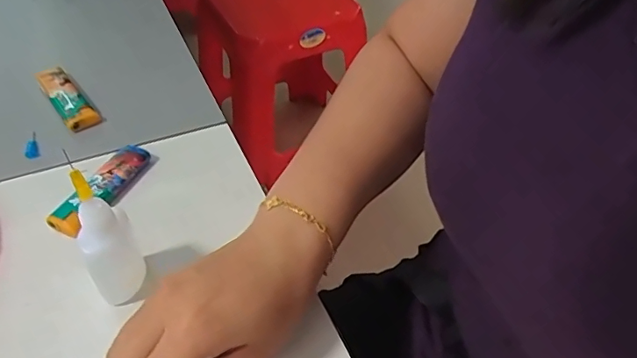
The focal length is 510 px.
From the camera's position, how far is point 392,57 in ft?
1.191

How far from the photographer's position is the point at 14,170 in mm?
1064

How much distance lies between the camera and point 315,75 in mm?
1695

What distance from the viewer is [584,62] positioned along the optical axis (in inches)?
6.69

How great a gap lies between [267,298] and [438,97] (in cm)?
12.1

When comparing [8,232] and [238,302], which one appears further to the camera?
[8,232]

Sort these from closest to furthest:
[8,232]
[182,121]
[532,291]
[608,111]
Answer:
[608,111], [532,291], [8,232], [182,121]

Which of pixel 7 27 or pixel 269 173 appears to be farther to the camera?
pixel 269 173

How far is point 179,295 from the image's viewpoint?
0.753ft

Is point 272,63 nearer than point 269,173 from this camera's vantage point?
Yes

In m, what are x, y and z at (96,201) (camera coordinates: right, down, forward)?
(-0.109, 0.011, 0.253)

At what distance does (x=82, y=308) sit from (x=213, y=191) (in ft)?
0.405

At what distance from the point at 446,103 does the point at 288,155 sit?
1.100 metres

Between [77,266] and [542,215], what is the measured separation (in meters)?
0.267

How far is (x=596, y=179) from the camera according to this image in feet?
0.529

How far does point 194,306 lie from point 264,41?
91.3 cm

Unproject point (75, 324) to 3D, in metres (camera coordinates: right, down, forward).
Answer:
(-0.138, 0.082, 0.291)

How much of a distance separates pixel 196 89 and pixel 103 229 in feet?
3.821

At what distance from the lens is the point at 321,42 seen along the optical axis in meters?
1.135

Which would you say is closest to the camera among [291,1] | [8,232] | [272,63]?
[8,232]

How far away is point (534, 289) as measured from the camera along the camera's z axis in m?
0.182

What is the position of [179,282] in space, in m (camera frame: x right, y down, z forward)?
(-0.063, 0.047, 0.234)

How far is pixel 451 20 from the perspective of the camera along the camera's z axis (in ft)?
1.150
